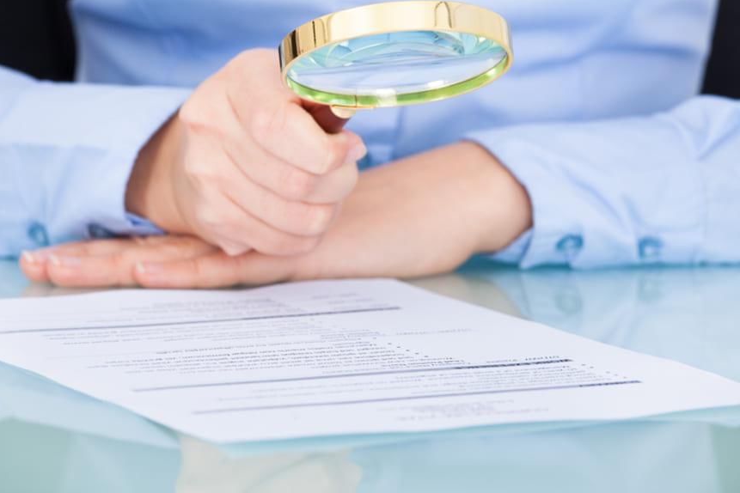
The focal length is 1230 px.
Going straight from the gold magnifier rim @ 396,24 to the white paper document @ 321,359 covers 14 cm.
The white paper document appears at a camera distance of 47 cm.
Lengthwise, the gold magnifier rim comes in at around 8 cm.
The camera is separated from the gold magnifier rim by 43 cm.
